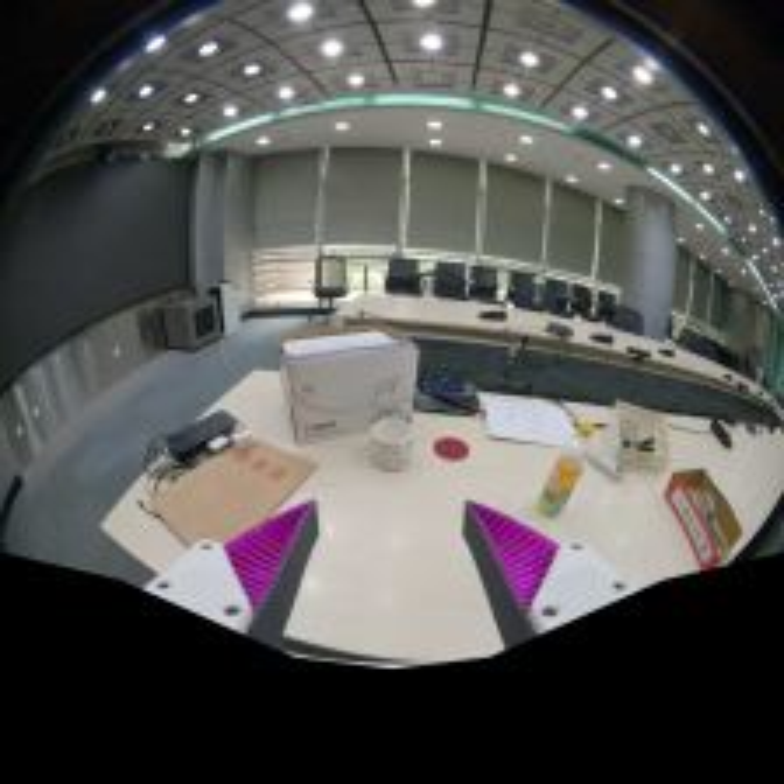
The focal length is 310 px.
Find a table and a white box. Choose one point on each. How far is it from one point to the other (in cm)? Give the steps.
Table: at (421, 561), depth ≈ 45.4 cm
White box: at (348, 379), depth ≈ 68.8 cm
Difference in the image plane ≈ 34.5 cm
Depth difference = 68.8 - 45.4 = 23.4 cm
Distance = sqrt(difference in the image plane^2 + depth difference^2) = sqrt(34.5^2 + 23.4^2) = 41.7 cm
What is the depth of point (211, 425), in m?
0.696
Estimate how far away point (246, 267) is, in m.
4.494
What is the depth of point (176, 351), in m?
3.415
